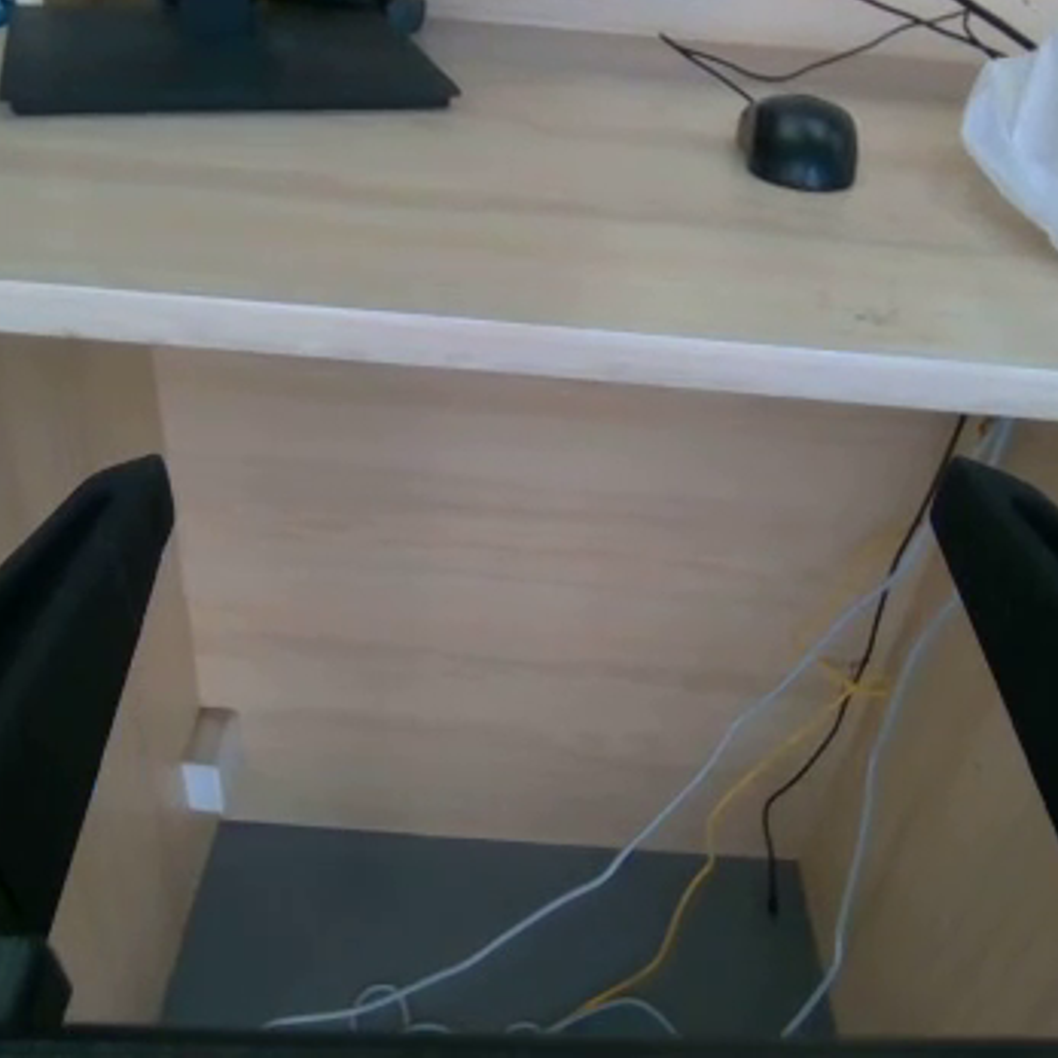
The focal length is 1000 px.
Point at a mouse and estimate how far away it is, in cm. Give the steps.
Position in the image: (797, 129)
Edge pixels: (739, 143), (855, 143)
Apparent size = 855 - 739 = 116 px
Actual size ≈ 5.2 cm
Distance from the camera = focal length * actual size / apparent size = 1000 * 5.2 / 116 = 44.8 cm
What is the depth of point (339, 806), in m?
1.215
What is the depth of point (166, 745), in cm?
97.9
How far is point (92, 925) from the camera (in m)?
0.823
